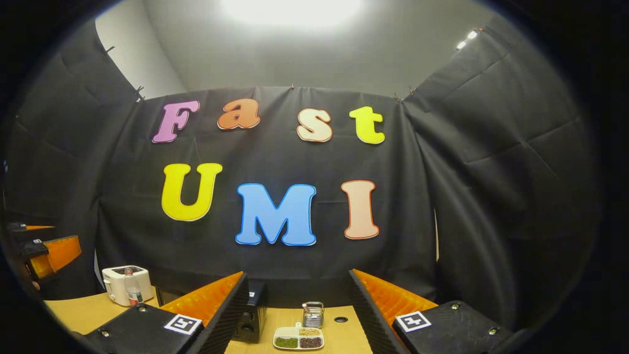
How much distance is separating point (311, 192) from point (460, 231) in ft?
2.439

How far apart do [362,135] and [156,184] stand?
1.113 metres

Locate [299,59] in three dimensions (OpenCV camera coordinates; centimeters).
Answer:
(-13.2, -161.3, 198.9)

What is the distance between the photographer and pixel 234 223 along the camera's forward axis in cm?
77.5

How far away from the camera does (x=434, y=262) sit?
786mm

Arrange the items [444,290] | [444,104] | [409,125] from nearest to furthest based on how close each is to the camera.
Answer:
[444,290] → [444,104] → [409,125]

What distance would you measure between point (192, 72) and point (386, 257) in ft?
9.634

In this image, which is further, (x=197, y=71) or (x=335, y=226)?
(x=197, y=71)

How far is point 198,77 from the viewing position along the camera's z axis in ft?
6.499

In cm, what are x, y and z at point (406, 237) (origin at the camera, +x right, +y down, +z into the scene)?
(44.1, 31.4, 82.6)

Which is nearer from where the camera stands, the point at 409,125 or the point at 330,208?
the point at 330,208

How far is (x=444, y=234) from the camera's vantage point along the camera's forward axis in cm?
78.9

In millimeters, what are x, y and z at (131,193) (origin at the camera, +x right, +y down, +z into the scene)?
(-988, 77, 732)

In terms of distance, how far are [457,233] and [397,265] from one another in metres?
0.340

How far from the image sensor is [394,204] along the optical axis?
0.899 metres

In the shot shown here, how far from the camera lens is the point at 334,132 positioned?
0.990 m

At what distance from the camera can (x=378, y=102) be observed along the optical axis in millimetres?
1148

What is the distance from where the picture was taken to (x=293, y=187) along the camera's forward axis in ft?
2.789

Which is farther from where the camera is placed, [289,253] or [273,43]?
[273,43]

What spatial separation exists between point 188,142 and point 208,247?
24.76 inches

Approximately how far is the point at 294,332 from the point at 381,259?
1.705 ft

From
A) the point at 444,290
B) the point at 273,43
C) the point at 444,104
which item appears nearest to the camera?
the point at 444,290

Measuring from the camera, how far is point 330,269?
748 mm
